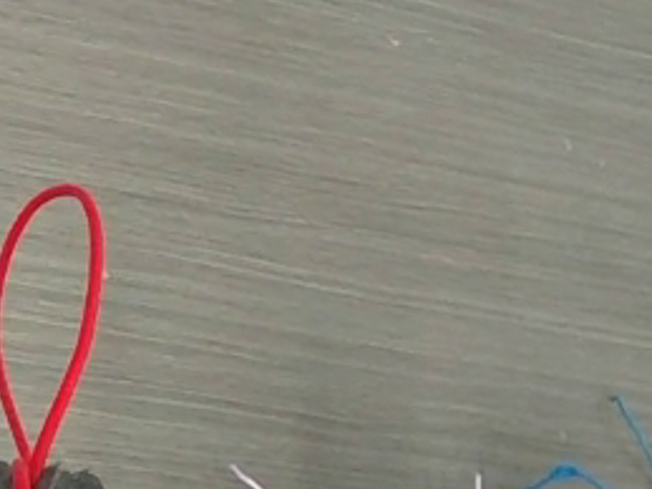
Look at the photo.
Q: How far away from the viewer does the surface at (323, 44) sit? Tell me briefly.
A: The surface at (323, 44) is at a depth of 58.1 centimeters.
Q: Is the surface at (441, 192) nearer than 24 centimeters to the camera or not?
A: Nope.
Q: Give me the range from the camera to the surface at (542, 333). Answer in a sentence.
A: The photo places the surface at (542, 333) at a depth of 58.3 centimeters.
